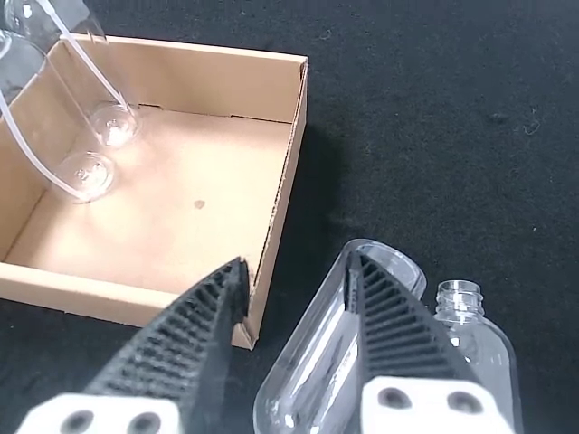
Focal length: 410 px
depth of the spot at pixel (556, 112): 0.264 m
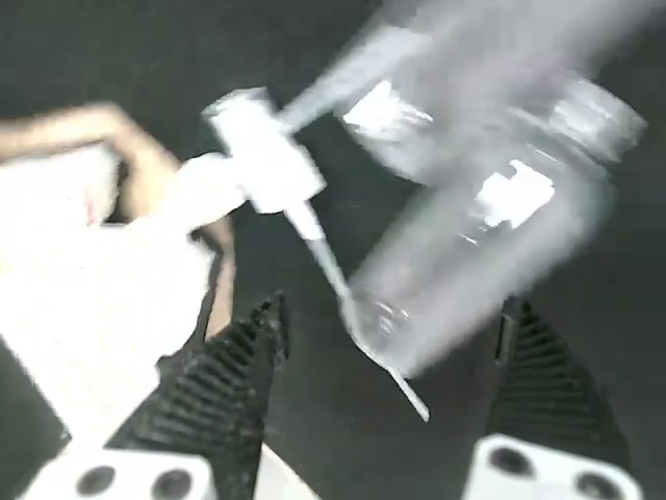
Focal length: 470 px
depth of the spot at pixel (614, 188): 0.168 m
